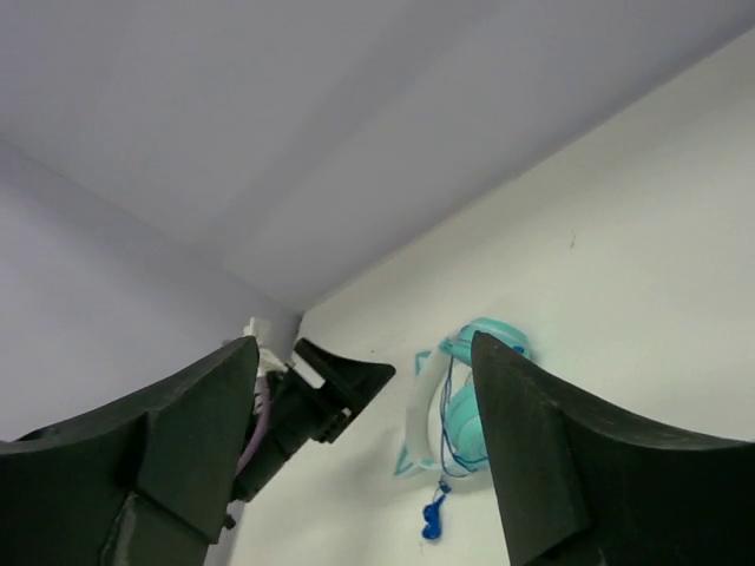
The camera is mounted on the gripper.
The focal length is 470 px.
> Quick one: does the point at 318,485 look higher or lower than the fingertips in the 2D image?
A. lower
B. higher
A. lower
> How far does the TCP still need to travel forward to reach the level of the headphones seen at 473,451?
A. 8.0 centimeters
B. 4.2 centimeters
A. 8.0 centimeters
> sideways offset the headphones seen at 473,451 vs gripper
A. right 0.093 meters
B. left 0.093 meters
A. right 0.093 meters
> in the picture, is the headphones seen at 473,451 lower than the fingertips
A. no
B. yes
B. yes
